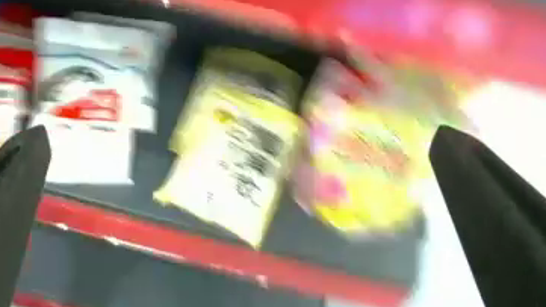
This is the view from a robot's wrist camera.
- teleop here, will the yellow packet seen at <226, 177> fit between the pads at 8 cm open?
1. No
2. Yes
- 1. No
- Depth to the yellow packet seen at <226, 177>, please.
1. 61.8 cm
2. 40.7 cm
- 1. 61.8 cm
